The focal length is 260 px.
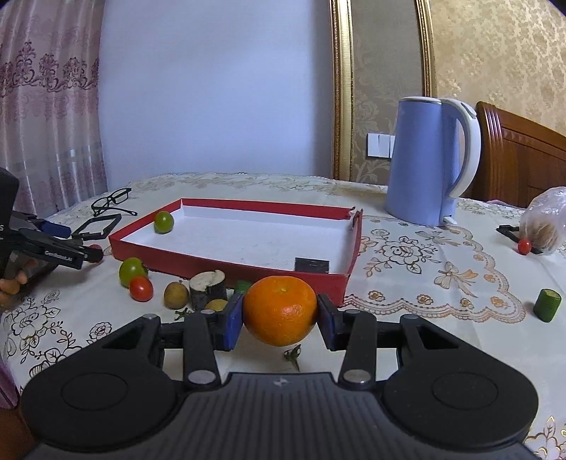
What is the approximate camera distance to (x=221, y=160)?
1118mm

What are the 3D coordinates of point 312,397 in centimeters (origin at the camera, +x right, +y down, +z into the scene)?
(0.7, 3.5, 5.0)

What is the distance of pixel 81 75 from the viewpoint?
911 mm

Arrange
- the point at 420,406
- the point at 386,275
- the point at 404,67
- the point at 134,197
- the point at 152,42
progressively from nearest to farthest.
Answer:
the point at 420,406, the point at 386,275, the point at 134,197, the point at 404,67, the point at 152,42

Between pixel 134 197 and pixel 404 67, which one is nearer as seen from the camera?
pixel 134 197

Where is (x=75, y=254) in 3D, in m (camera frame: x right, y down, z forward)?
(-0.226, 0.020, 0.227)

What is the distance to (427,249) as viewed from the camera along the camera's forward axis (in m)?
0.333

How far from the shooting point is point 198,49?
0.929m

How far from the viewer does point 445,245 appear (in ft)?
1.134

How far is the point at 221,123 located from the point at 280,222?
822 millimetres

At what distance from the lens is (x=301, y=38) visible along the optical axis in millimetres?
863

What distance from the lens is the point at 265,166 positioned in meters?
1.104

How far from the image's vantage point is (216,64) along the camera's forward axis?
0.950 meters

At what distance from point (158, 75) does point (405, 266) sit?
128.5cm

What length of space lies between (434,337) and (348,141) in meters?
0.950

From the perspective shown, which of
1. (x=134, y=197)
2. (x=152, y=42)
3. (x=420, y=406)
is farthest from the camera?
(x=152, y=42)

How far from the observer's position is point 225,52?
0.924 meters

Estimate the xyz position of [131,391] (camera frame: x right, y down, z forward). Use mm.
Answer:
(-34, 35, 46)

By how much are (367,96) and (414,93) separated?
19.4 cm

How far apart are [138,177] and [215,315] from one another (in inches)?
53.45

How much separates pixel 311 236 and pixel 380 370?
24.4 cm

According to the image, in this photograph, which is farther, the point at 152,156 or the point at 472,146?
the point at 152,156

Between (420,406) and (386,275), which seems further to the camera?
(386,275)
